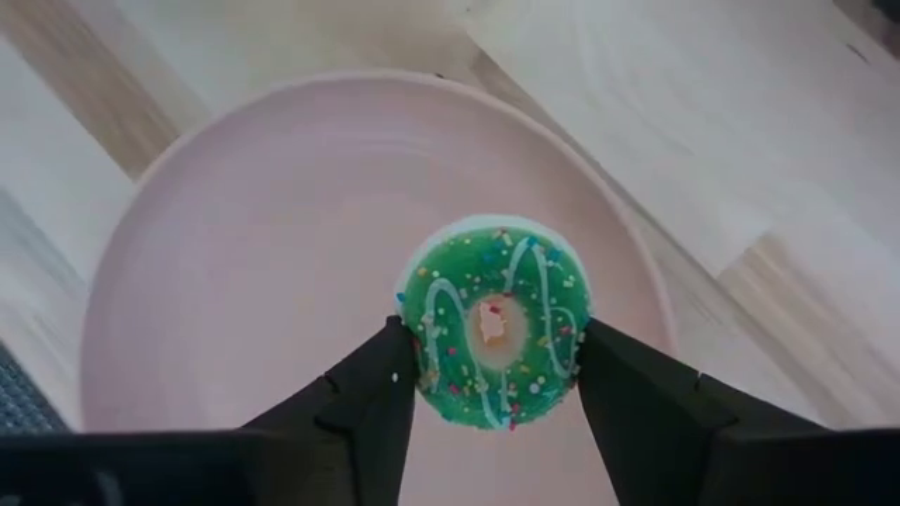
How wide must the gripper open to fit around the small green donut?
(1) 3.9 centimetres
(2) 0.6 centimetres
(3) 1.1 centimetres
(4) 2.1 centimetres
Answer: 1
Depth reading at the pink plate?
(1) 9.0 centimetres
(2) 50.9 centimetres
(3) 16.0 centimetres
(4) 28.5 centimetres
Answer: 3
